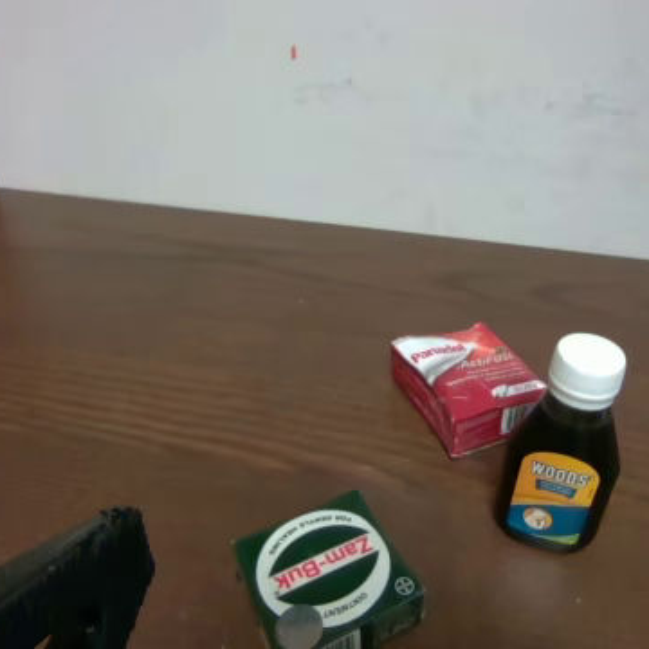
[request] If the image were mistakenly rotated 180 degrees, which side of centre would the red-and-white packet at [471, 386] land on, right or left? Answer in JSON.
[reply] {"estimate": "left"}
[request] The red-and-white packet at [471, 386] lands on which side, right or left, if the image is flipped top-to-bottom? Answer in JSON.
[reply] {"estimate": "right"}
